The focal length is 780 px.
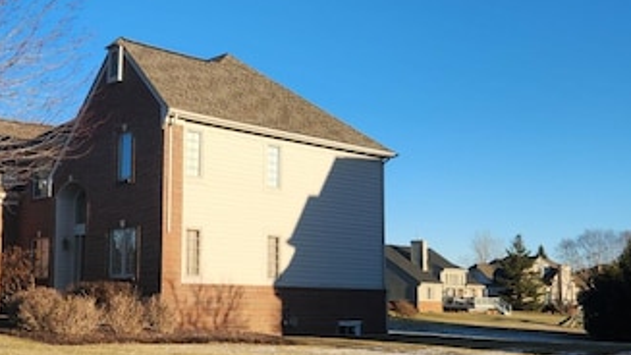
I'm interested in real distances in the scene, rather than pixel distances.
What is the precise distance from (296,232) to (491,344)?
23.7 ft

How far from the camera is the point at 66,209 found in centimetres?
2687

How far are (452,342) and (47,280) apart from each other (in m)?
14.0

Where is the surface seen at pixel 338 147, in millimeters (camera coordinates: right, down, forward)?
(746, -1027, 27344)

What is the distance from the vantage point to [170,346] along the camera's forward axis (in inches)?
680

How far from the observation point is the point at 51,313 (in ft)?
59.8

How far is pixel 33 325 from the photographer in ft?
60.9

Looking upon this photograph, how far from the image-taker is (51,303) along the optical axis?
1845 centimetres

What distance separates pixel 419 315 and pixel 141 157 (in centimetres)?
3523

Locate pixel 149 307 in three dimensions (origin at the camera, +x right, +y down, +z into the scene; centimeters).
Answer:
(-443, 349, 2040)

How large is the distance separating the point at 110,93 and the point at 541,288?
55886 mm

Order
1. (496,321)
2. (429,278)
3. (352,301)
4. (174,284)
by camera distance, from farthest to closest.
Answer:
(429,278), (496,321), (352,301), (174,284)

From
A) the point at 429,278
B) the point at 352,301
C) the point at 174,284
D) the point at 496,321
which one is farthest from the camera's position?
the point at 429,278

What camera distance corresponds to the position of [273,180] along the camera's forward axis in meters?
25.4

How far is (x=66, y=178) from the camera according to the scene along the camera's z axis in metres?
26.3

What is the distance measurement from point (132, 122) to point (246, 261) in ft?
18.4

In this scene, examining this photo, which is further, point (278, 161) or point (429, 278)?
point (429, 278)

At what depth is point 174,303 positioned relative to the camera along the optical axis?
2188 cm

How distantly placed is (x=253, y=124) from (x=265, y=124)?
0.62m

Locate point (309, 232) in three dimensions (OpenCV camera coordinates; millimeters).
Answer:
(-226, 1836, 26230)

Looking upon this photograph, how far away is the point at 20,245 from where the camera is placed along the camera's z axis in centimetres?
2819

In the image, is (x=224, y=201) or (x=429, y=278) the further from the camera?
(x=429, y=278)
